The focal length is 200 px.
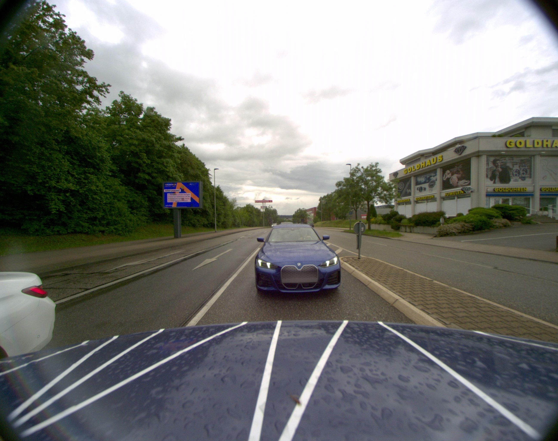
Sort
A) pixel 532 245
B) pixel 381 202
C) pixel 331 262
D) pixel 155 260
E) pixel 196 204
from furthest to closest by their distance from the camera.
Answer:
pixel 381 202 > pixel 196 204 > pixel 532 245 > pixel 155 260 > pixel 331 262

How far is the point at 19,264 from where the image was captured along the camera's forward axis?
27.0ft

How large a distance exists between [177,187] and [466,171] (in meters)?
33.7

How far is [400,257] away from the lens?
862 centimetres

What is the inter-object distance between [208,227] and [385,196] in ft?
107

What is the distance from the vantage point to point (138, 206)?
68.4ft

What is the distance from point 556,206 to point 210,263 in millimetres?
32815

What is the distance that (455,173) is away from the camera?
25.7 meters

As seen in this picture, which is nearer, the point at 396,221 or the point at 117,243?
the point at 117,243

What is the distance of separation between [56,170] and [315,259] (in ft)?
52.5

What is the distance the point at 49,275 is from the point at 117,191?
13.6 meters

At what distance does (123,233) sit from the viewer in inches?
738

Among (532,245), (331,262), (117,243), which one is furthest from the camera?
(117,243)

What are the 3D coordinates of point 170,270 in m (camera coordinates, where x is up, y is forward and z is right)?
(-1.79, 7.27, -4.07)

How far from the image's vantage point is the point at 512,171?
22748mm

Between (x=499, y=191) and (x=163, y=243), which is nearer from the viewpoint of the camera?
(x=163, y=243)

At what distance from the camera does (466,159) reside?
78.4 ft

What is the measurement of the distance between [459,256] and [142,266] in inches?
561

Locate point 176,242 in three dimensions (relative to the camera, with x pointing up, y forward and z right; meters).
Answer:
(-1.68, 17.02, -9.01)

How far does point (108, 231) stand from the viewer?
1716 centimetres

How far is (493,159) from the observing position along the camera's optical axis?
22.7 metres

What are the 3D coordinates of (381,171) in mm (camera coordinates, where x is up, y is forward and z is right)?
(5898, 22837, 11793)

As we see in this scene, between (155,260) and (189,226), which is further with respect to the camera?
(189,226)
